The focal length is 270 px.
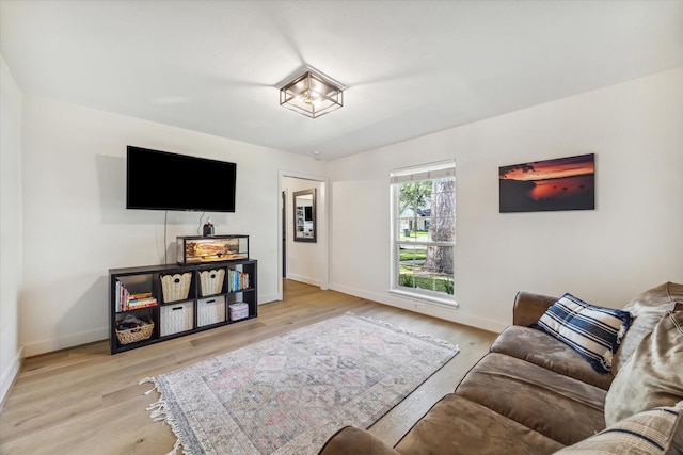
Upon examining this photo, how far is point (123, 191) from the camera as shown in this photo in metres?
3.03

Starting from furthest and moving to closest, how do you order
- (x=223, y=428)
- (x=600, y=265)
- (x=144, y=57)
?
(x=600, y=265) → (x=144, y=57) → (x=223, y=428)

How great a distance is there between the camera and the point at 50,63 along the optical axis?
6.72 feet

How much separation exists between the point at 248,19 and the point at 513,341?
104 inches

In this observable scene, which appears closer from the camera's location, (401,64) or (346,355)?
(401,64)

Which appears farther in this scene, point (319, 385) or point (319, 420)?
point (319, 385)

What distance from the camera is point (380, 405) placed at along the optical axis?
184cm

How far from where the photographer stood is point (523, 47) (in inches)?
73.1

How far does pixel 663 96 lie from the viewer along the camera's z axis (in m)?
2.20

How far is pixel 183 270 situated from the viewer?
304 cm

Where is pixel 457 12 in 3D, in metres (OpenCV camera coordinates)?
(0.67, -1.24, 1.56)

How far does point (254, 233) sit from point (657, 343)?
403cm

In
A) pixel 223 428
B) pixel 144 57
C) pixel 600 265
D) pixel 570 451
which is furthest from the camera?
pixel 600 265

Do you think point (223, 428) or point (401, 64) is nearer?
point (223, 428)

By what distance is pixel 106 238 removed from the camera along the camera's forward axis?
9.68 feet

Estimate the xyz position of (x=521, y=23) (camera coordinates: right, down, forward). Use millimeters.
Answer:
(1096, -1243, 1650)

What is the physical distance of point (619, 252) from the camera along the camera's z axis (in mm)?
2398

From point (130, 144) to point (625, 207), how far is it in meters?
4.98

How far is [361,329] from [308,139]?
262 cm

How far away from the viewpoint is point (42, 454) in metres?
1.46

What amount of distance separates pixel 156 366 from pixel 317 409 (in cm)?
156

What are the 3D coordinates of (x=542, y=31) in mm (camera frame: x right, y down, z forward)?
(1269, -1239, 1708)

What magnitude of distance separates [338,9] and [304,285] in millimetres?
4742
